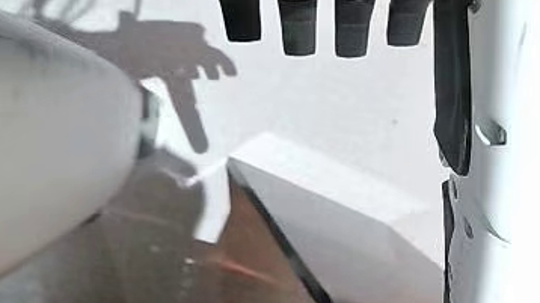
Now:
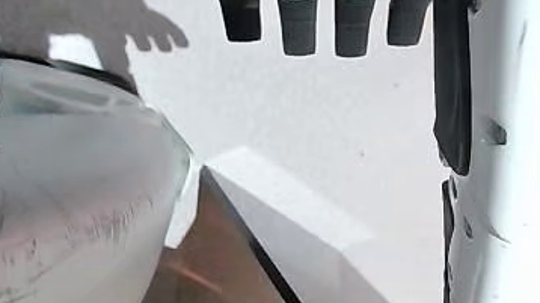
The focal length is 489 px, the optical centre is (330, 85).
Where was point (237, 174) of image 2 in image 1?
[265, 161]
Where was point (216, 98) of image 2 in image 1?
[230, 88]
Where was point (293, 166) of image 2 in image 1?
[322, 145]
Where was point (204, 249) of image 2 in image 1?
[242, 239]
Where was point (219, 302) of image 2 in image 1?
[269, 290]
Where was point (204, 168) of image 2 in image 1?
[229, 160]
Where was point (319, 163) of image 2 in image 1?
[349, 138]
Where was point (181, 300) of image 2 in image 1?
[230, 293]
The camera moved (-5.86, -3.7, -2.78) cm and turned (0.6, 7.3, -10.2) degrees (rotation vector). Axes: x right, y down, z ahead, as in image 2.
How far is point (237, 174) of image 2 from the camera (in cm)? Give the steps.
Match in image 1: (265, 161)
Lens distortion: small
With the camera's turn undone = (265, 161) rotated by (-0.6, -7.3, 10.2) degrees = (187, 150)
Disparity in x = 187 - 237 = -50 px
Pixels from centre = 187 - 330 = -143 px
Depth = (focal length * move right - pixels from centre * move ahead) / disparity = (489 * (-5.86) - (-143) * (-2.78)) / (-50) = (-2865.54 - 397.54) / (-50) = -3263.08 / (-50) = 65.3 cm
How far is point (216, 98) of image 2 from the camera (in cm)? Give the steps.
Match in image 1: (230, 88)
Lens distortion: small
With the camera's turn undone = (230, 88) rotated by (-0.6, -7.3, 10.2) degrees = (164, 69)
Disparity in x = 164 - 216 = -52 px
Pixels from centre = 164 - 330 = -166 px
Depth = (focal length * move right - pixels from centre * move ahead) / disparity = (489 * (-5.86) - (-166) * (-2.78)) / (-52) = (-2865.54 - 461.48) / (-52) = -3327.02 / (-52) = 64.0 cm
